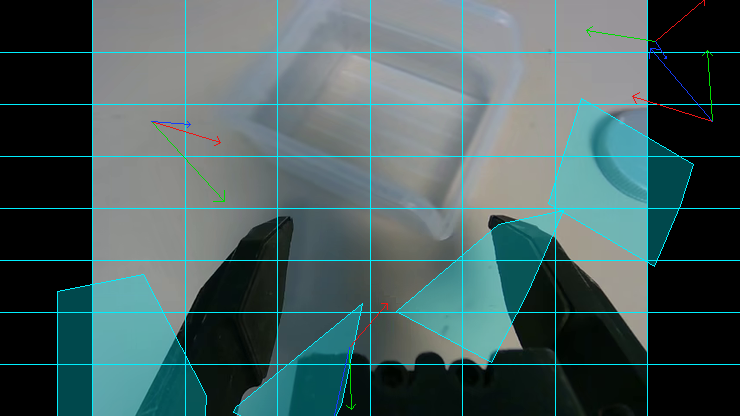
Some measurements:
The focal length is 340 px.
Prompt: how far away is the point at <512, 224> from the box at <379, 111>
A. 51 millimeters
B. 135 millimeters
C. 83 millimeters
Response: C

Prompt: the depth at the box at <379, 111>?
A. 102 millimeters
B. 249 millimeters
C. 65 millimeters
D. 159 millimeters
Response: D

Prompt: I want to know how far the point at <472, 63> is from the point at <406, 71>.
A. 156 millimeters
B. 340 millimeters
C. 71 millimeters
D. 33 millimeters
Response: D

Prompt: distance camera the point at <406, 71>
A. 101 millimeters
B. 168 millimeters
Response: B

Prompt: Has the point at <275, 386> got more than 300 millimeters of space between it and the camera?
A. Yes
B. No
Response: B

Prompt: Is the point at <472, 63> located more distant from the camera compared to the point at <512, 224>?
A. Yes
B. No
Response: A

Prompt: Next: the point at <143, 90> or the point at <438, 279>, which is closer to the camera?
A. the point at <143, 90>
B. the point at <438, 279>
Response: B

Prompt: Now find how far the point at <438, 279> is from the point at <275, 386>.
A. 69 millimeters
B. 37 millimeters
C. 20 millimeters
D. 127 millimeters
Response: A

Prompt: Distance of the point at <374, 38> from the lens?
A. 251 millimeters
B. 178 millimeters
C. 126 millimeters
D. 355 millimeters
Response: B

